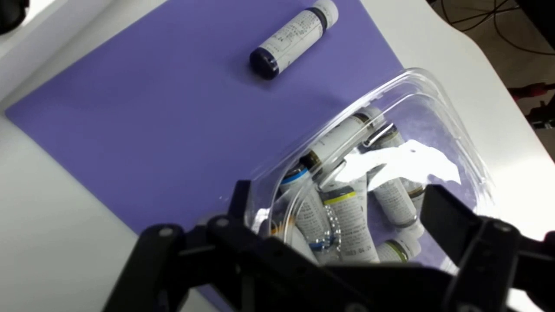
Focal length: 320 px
Estimate the distance from the camera to the spot at pixel x=464, y=236. In cm, please. Just the number.
12.5

The spot at pixel x=150, y=71 and the spot at pixel x=532, y=203: distance (cm)? Just the number.
44.0

Would you say the spot at pixel x=337, y=207 sits under 40 centimeters away from the camera?
yes

what is distance of the spot at pixel x=136, y=53 to the camera
In cm, please. Just the number.
20.6

Depth comparison between the spot at pixel x=532, y=203 and the spot at pixel x=4, y=231: which is farther?
spot at pixel x=532, y=203

From the camera's point of view, is the spot at pixel x=139, y=139 more than 9 centimeters away?
yes

depth of the spot at pixel x=150, y=71
In cm, please. Just the number.
20.9

What's the spatial distance between the spot at pixel x=4, y=231 and the spot at pixel x=337, y=207 (cm)? Just the number.
19.9

